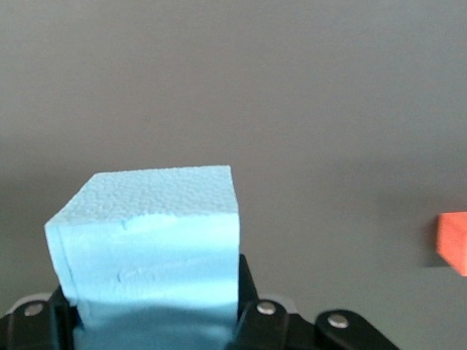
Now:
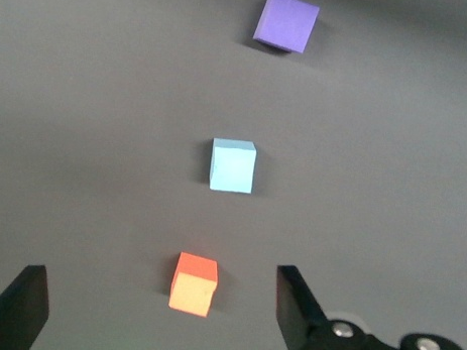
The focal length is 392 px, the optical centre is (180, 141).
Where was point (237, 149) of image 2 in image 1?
out of view
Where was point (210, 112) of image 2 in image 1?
[433, 42]
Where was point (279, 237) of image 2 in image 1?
out of view
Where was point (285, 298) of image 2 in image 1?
on the gripper
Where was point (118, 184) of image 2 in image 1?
[347, 162]
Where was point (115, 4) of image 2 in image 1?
out of view
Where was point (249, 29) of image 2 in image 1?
out of view
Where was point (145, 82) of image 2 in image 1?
[347, 36]
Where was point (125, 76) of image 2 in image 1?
[322, 39]
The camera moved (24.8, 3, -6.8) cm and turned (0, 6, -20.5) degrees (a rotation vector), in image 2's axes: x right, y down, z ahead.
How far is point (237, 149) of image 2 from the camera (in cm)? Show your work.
Same point in image 1: out of view, so can't triangulate
Depth ≈ 54.2 cm
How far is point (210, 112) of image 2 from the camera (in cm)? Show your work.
Same point in image 1: (433, 42)
Lens distortion: small
With the camera's turn undone = (433, 42) rotated by (0, -6, 20.5) degrees = (396, 130)
Shift in x = 396 − 210 = 186 px
Pixels from centre = 396 − 180 = 216 px
Depth = (focal length × move right − pixels from centre × move ahead) ÷ shift = (392 × 24.8 − 216 × (-6.8)) ÷ 186 = (9721.6 − (-1468.8)) ÷ 186 = 11190.4 ÷ 186 = 60.2 cm
